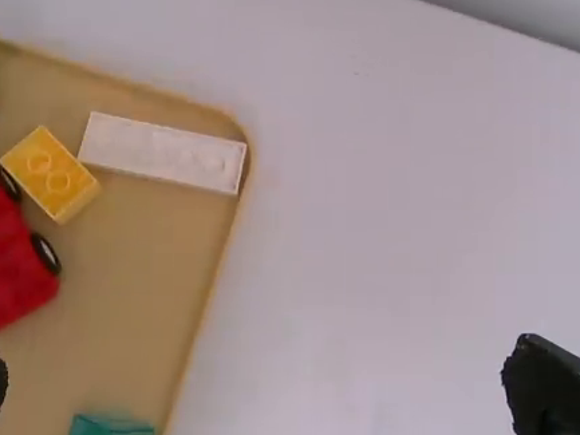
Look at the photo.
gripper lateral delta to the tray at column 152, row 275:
58 millimeters left
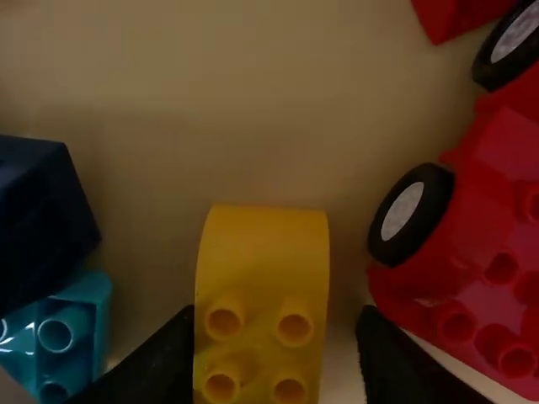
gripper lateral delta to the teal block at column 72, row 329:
51 millimeters left
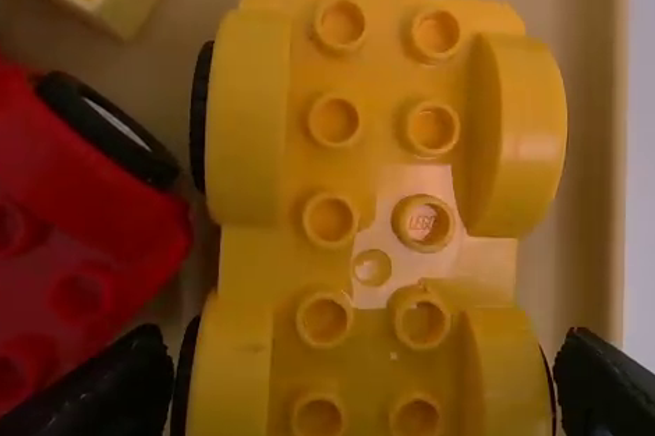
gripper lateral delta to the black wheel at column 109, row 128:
39 millimeters left
